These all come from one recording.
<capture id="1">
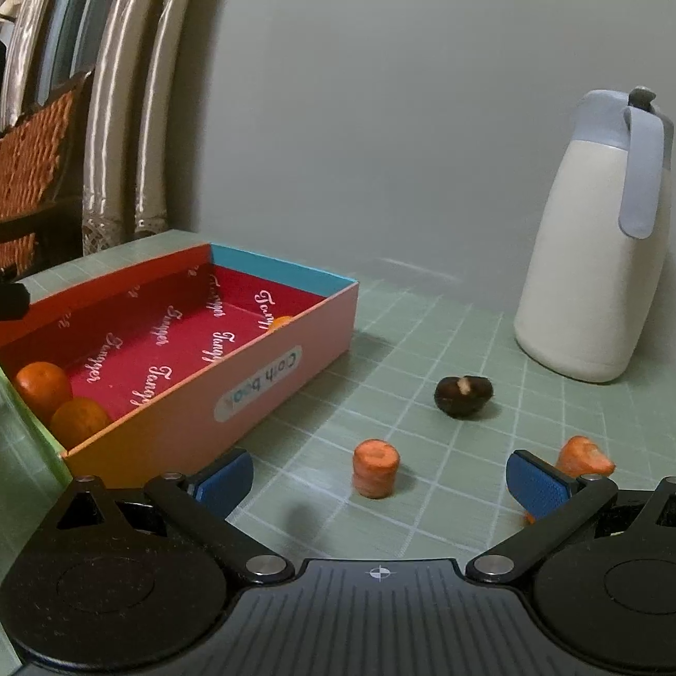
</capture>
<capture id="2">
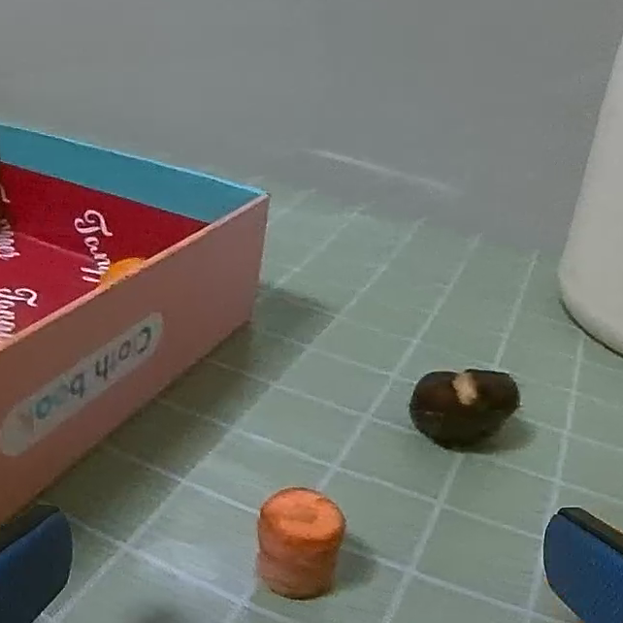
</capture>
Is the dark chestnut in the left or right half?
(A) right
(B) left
(A)

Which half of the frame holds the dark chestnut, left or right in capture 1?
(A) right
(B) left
(A)

